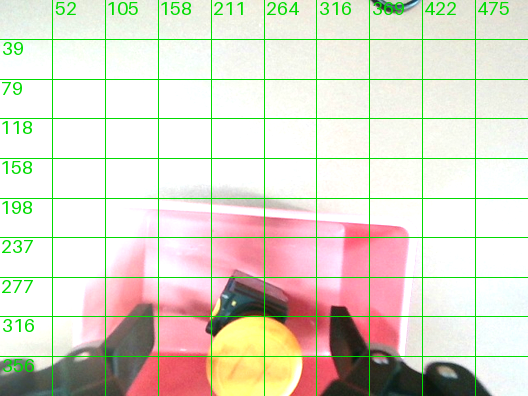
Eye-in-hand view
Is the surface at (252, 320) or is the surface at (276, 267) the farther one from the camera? The surface at (276, 267).
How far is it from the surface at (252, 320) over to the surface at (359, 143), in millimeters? Approximately 135 millimeters.
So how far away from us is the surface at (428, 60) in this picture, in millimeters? Approximately 212 millimeters.
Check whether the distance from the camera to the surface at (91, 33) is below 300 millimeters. Yes.
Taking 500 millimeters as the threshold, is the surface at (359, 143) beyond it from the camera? No.
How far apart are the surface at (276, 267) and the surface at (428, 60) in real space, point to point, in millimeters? Approximately 172 millimeters.
